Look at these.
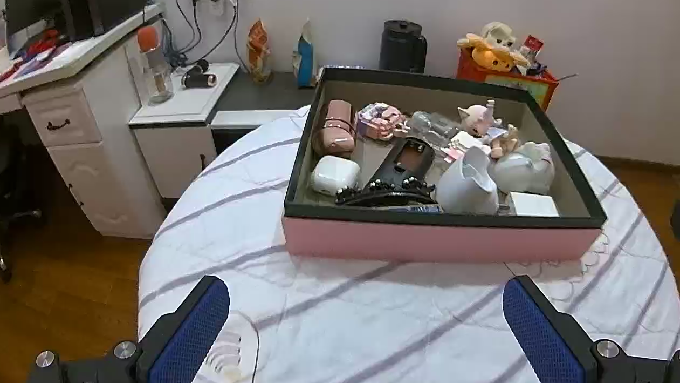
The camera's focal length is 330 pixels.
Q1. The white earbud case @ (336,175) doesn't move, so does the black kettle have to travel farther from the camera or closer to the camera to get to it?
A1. Closer.

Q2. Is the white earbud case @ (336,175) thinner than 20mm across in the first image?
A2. Nope.

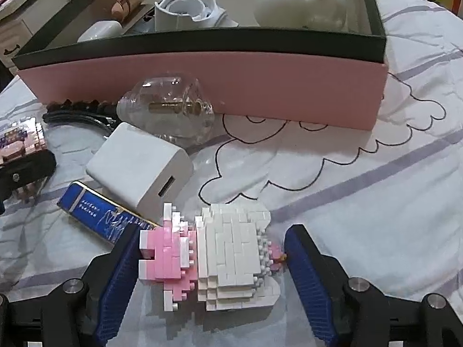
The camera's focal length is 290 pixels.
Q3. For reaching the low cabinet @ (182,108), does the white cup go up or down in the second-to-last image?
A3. Up.

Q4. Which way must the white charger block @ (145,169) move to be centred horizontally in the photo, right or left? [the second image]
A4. Right.

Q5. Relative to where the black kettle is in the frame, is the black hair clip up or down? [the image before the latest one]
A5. Down.

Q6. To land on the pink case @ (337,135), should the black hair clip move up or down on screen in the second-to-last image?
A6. Up.

